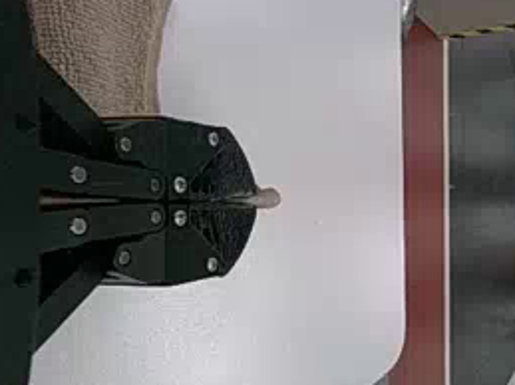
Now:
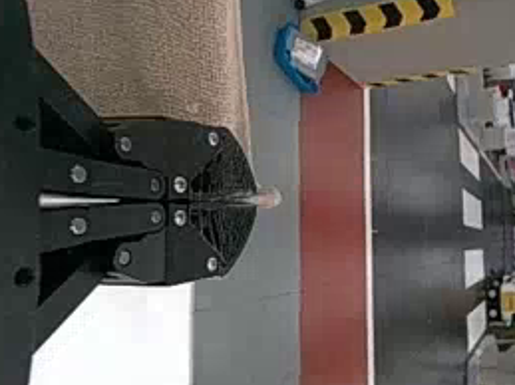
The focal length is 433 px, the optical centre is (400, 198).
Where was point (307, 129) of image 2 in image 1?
hidden
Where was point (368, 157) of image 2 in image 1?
[446, 112]
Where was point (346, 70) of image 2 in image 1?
[429, 22]
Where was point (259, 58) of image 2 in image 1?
hidden
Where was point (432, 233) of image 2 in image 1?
[502, 189]
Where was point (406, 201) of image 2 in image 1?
[479, 157]
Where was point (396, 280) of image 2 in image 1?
[469, 235]
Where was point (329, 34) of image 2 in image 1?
out of view
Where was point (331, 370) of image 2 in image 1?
[413, 317]
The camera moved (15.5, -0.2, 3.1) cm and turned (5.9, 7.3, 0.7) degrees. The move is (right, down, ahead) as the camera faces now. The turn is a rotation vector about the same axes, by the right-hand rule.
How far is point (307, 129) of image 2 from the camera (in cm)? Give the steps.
In image 1: hidden, so can't triangulate
Depth ~ 226.8 cm
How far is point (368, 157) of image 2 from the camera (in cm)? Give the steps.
In image 1: (446, 112)
Lens distortion: small
Corrected for the turn = (446, 112) rotated by (-5.9, -7.3, -0.7) degrees = (390, 158)
Parallax in x = 390 - 368 = 22 px
Pixels from centre = 390 - 400 = -10 px
Depth = (focal length * move right - pixels from centre * move ahead) / parallax = (433 * 15.5 - (-10) * 3.1) / 22 = (6711.5 - (-31)) / 22 = 6742.5 / 22 = 306.5 cm
